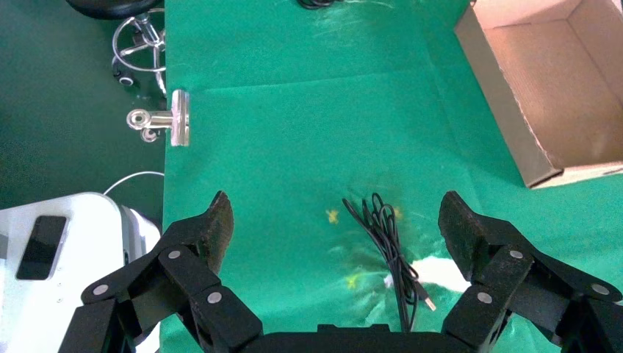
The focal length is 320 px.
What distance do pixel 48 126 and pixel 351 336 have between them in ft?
5.08

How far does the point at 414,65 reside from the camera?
1.379ft

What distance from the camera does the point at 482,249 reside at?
0.11 metres

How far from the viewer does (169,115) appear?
369 mm

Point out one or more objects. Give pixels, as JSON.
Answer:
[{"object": "thin black cable", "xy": [390, 242]}]

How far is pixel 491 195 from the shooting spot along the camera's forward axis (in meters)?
0.35

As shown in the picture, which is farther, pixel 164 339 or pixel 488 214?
pixel 488 214

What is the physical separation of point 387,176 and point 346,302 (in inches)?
5.57

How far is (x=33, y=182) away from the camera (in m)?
1.14

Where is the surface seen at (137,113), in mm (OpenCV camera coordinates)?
(-202, -76, 364)

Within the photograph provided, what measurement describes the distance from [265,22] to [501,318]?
1.483ft

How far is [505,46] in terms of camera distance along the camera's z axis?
1.434 feet

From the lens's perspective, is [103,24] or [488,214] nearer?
[488,214]

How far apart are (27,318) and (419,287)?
0.85 m

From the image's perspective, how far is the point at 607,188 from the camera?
0.36 meters

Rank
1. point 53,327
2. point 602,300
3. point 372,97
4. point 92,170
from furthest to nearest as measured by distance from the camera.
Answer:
point 92,170, point 53,327, point 372,97, point 602,300

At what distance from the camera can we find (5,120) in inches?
47.58

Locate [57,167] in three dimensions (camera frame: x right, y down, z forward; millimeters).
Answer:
(-935, -47, 1158)
